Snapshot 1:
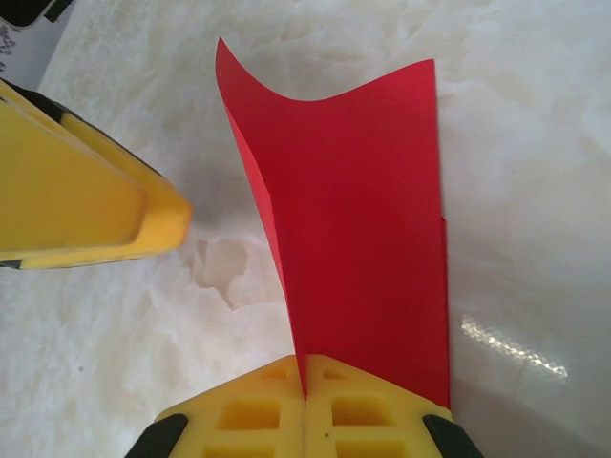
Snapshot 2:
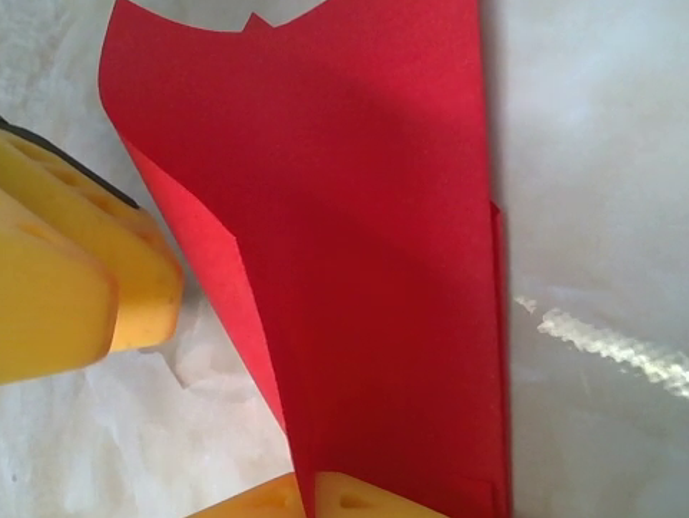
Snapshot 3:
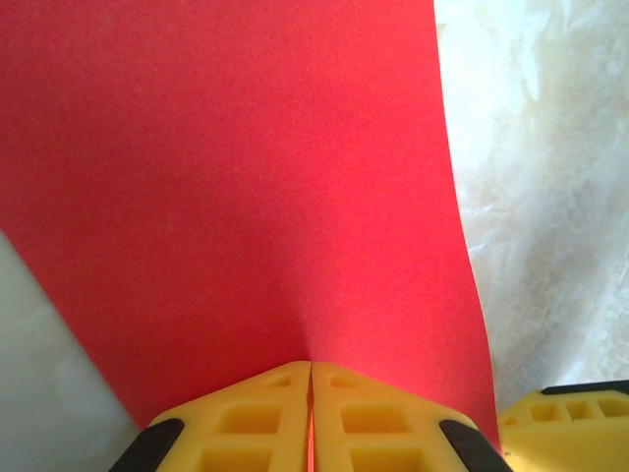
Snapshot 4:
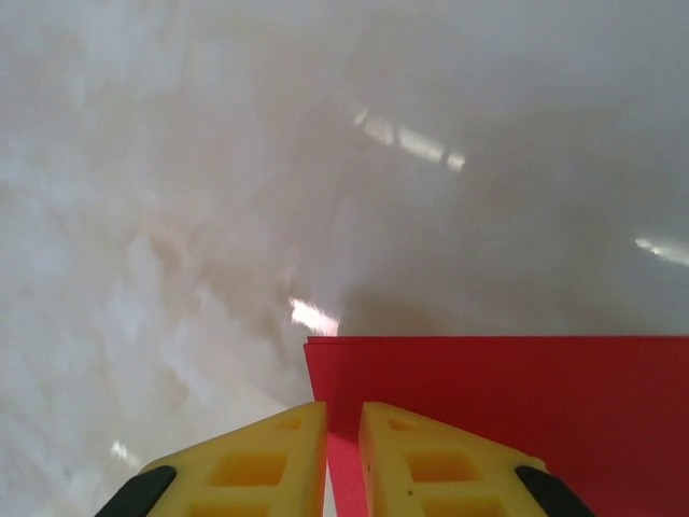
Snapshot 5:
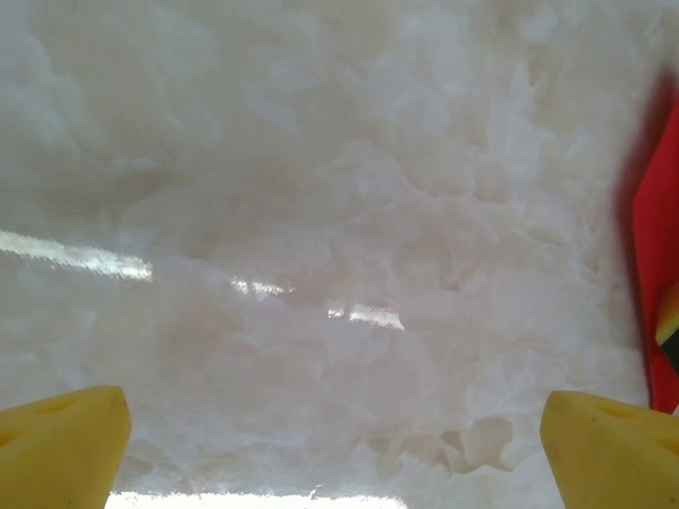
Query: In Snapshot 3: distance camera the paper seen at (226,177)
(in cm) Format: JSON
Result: {"answer_cm": 7.1}
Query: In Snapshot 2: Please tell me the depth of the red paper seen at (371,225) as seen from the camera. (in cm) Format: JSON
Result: {"answer_cm": 10.1}
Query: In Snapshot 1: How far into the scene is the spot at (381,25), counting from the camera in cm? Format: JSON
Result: {"answer_cm": 14.7}
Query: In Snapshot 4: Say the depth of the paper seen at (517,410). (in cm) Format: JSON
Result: {"answer_cm": 8.0}
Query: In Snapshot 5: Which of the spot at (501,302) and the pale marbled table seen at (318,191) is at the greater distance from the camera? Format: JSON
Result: {"answer": "spot at (501,302)"}
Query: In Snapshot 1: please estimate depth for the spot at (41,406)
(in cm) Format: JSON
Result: {"answer_cm": 23.4}
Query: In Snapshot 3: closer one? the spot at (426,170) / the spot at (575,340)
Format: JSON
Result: {"answer": "spot at (426,170)"}
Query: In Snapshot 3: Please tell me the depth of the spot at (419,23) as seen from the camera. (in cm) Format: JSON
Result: {"answer_cm": 8.7}
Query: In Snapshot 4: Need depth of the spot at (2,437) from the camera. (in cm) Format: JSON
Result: {"answer_cm": 15.6}
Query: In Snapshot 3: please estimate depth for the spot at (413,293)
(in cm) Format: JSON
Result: {"answer_cm": 10.8}
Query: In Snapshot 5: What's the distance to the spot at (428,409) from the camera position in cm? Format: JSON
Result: {"answer_cm": 18.6}
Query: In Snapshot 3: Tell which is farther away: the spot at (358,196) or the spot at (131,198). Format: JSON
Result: {"answer": "spot at (358,196)"}
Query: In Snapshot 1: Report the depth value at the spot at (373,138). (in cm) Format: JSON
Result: {"answer_cm": 13.1}
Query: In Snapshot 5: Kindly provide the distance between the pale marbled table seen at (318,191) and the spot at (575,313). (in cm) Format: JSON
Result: {"answer_cm": 14.8}
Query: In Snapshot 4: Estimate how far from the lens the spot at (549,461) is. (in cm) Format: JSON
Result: {"answer_cm": 8.0}
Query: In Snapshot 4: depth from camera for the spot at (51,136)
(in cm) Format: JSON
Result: {"answer_cm": 10.8}
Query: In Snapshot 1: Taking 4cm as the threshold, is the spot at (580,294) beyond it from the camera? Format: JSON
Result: {"answer": true}
